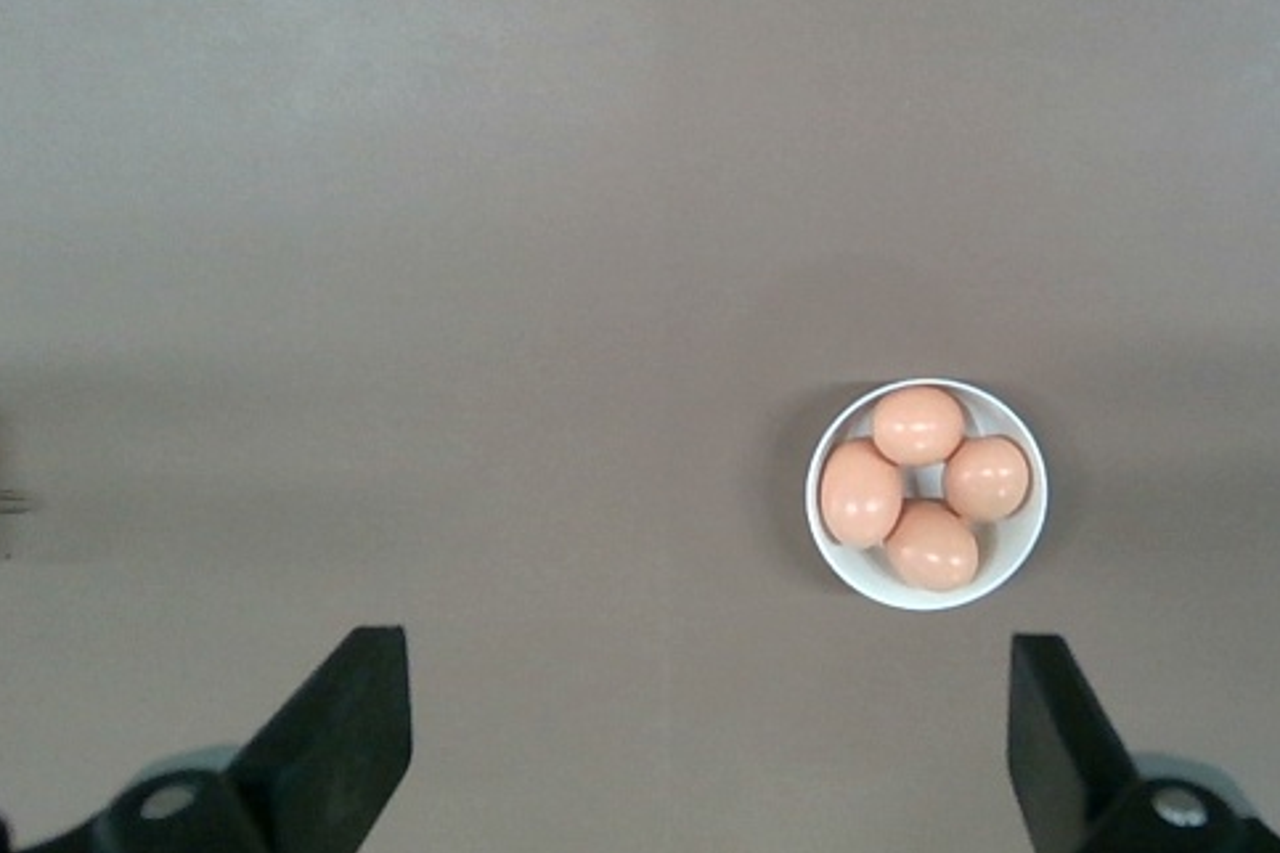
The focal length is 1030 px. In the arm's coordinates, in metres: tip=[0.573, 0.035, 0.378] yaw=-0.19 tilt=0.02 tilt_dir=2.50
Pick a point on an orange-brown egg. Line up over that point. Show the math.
Orange-brown egg: at (859, 478)
Spot straight below the gripper: (770, 318)
Offset right in the image: about 0.044 m
Offset up in the image: about -0.073 m
Image right, in the arm's axes = (cos(yaw), sin(yaw)) = (cos(-0.19), sin(-0.19)) = (0.982, -0.189)
Image up, in the arm's axes = (-sin(yaw), cos(yaw)) = (0.189, 0.982)
Move = offset right * image right + offset up * image up = 0.044 * (0.982, -0.189) + (-0.073) * (0.189, 0.982) = (0.029, -0.080) m
Goal = tip + move = (0.573, 0.035) + (0.029, -0.080) = (0.602, -0.045) m
Distance to move = sqrt(0.029^2 + (-0.080)^2) = 0.085 m
Lined up to begin with (within 0.02 m)? 0.085 >= 0.02, so no
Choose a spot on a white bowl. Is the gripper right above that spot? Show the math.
White bowl: at (1005, 541)
Spot straight below the gripper: (770, 318)
Offset right in the image: about 0.118 m
Offset up in the image: about -0.111 m
Image right, in the arm's axes = (cos(yaw), sin(yaw)) = (cos(-0.19), sin(-0.19)) = (0.982, -0.189)
Image up, in the arm's axes = (-sin(yaw), cos(yaw)) = (0.189, 0.982)
Move = offset right * image right + offset up * image up = 0.118 * (0.982, -0.189) + (-0.111) * (0.189, 0.982) = (0.095, -0.131) m
Goal = tip + move = (0.573, 0.035) + (0.095, -0.131) = (0.668, -0.096) m
Distance to move = sqrt(0.095^2 + (-0.131)^2) = 0.162 m
Lined up (within 0.02 m)? 0.162 >= 0.02, so no
